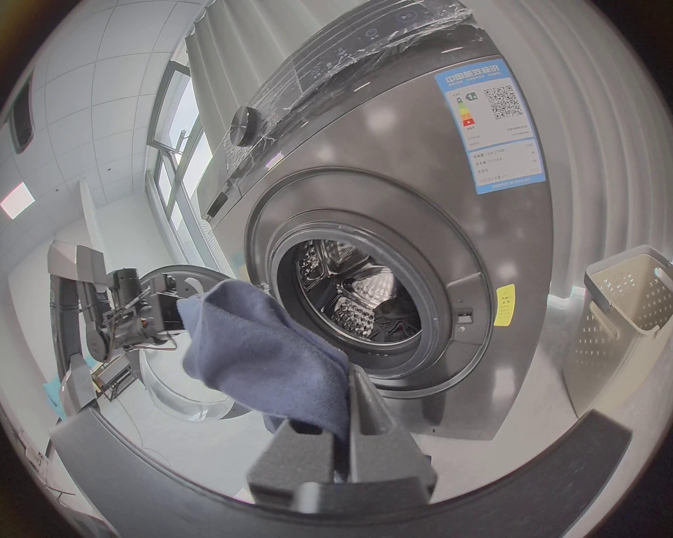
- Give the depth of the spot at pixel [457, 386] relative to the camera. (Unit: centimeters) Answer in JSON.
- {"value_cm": 23.1}
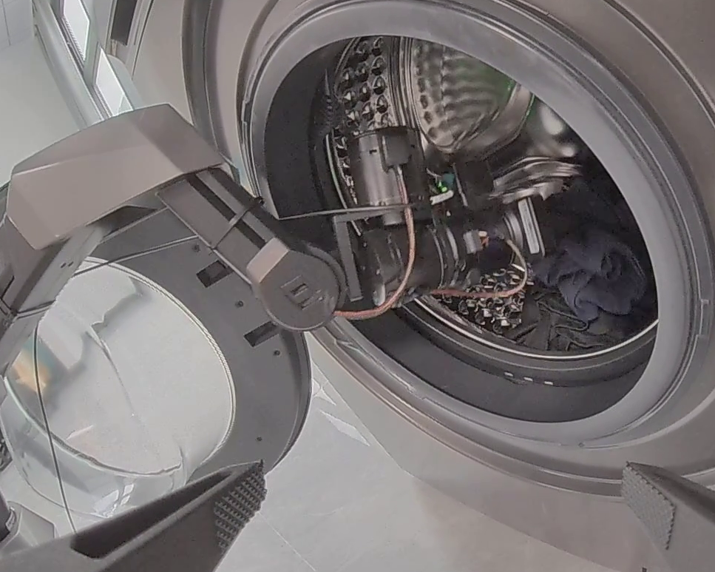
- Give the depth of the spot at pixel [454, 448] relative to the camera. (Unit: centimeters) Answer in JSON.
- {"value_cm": 38.1}
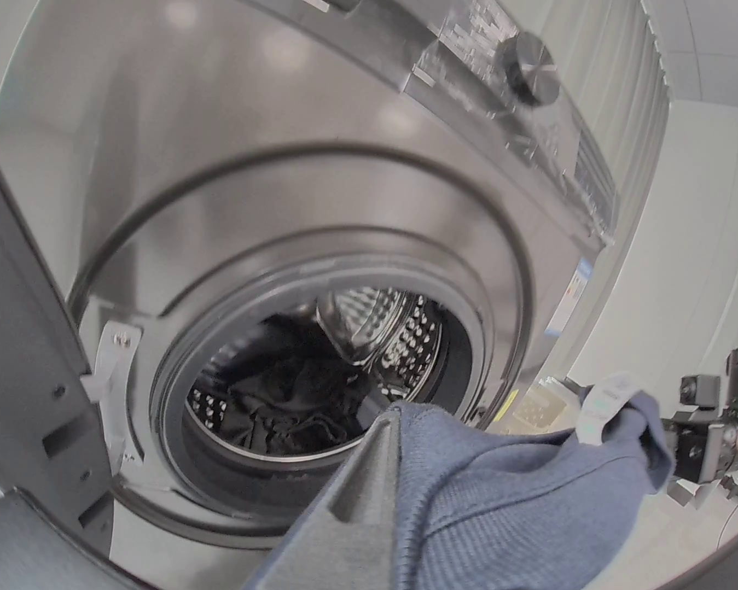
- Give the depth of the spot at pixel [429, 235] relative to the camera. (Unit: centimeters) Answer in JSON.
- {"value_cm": 19.7}
